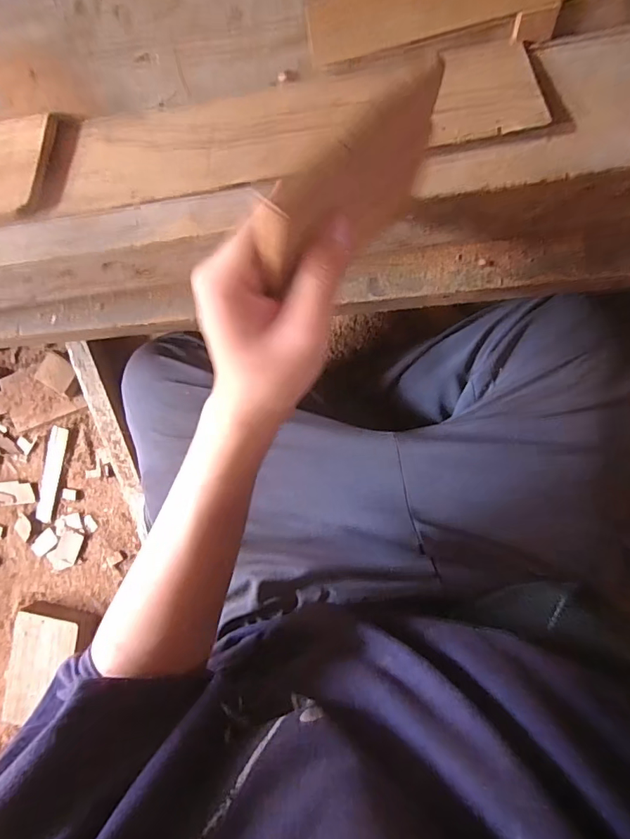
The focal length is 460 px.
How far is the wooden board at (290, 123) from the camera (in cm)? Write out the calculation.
Endpoints: (45, 182), (538, 83)
Physical span ≈ 40.3 cm
Span in the image = sqrt((538 - 45)^2 + (182 - 83)^2) = 503 px
Depth = focal length * physical span / span in the image = 460 * 40.3 / 503 = 36.9 cm
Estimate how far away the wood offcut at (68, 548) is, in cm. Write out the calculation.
Endpoints: (81, 533), (68, 565)
Physical span ≈ 5.7 cm
Span in the image = sqrt((81 - 68)^2 + (565 - 533)^2) = 35 px
Depth = focal length * physical span / span in the image = 460 * 5.7 / 35 = 74.9 cm
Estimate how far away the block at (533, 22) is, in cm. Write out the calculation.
Endpoints: (511, 40), (562, 0)
Physical span ≈ 5.0 cm
Span in the image = sqrt((562 - 511)^2 + (40 - 0)^2) = 65 px
Depth = focal length * physical span / span in the image = 460 * 5.0 / 65 = 35.4 cm
